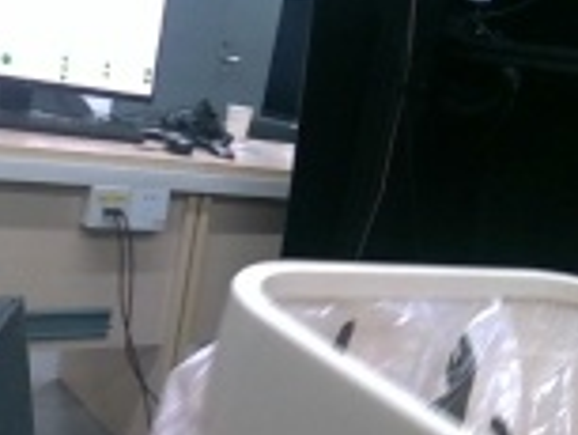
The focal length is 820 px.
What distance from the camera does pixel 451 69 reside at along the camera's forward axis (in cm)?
158.3

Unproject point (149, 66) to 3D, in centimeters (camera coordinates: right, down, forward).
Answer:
(-33.5, -35.6, 198.1)

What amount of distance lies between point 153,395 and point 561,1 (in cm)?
113.6

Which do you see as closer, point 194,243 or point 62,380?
point 194,243

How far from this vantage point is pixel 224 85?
532.3 cm

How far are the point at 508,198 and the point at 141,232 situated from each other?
2.359 feet

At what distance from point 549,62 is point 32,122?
1069 millimetres

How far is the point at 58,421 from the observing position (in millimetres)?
2019

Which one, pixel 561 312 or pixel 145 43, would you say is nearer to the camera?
pixel 561 312

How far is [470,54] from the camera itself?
1552mm

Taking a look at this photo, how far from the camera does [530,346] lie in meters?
0.250

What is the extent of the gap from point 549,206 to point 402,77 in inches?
13.74

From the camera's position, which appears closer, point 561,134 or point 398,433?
point 398,433

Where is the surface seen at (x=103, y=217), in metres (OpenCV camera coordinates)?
(-0.368, 0.002, 1.617)

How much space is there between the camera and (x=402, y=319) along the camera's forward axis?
0.237m

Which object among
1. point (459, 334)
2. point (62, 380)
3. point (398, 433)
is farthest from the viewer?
point (62, 380)

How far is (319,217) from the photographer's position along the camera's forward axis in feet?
5.223

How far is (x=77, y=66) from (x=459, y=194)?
0.907 metres

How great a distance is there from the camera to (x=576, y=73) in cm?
141.7

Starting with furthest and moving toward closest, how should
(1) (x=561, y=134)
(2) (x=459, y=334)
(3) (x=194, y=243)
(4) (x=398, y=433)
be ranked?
(3) (x=194, y=243)
(1) (x=561, y=134)
(2) (x=459, y=334)
(4) (x=398, y=433)

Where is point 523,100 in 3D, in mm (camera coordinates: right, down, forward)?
(418, -206, 1524)

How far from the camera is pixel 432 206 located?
1.622 metres

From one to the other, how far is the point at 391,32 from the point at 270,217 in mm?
518
